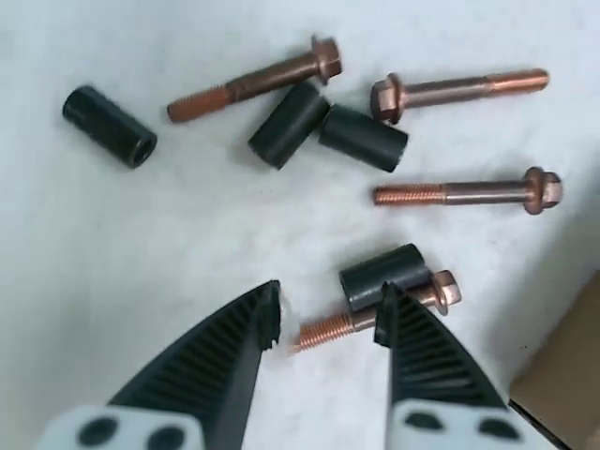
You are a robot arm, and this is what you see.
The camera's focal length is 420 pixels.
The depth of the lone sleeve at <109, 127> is 6.5 inches.
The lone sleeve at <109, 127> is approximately 0.6 inches in width.
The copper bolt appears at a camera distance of 7.0 inches.
